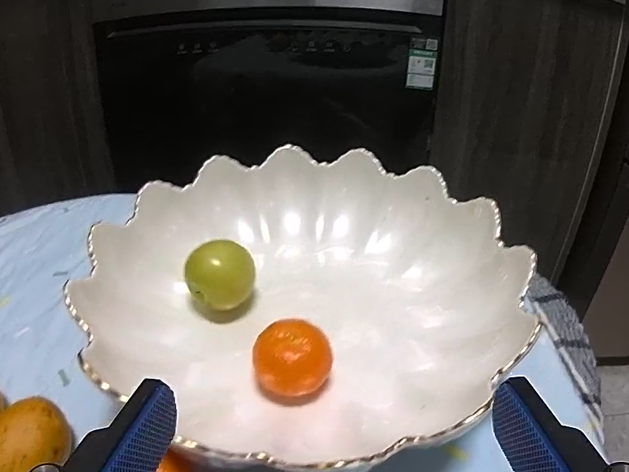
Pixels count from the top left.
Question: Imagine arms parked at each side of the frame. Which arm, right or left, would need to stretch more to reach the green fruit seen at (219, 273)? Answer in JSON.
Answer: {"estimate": "right"}

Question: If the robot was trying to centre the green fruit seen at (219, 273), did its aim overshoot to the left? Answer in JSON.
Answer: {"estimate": "no"}

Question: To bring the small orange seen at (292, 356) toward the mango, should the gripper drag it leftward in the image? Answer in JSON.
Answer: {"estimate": "yes"}

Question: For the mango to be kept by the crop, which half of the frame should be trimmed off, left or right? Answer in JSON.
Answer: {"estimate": "right"}

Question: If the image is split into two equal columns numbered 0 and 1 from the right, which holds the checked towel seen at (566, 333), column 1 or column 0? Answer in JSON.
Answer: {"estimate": "column 0"}

